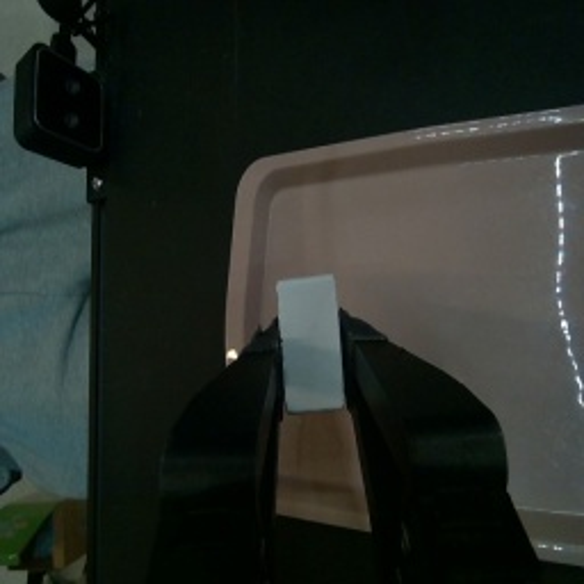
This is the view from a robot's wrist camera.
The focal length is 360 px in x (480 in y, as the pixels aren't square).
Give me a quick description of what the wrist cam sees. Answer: A black two-fingered gripper is holding a small pale block over a pinkish tray on a dark surface.
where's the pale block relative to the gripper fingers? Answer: Between the two fingers
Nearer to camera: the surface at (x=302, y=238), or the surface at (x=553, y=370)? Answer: The surface at (x=553, y=370) is closer.
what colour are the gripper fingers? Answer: The gripper fingers are black.
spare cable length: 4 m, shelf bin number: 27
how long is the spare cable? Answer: The spare cable is 4 m long.
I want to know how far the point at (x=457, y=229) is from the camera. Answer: Maybe 17.7 centimeters.
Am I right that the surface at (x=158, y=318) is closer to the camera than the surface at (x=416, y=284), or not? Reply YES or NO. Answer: NO
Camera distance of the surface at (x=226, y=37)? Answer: 25.4 centimeters from the camera.
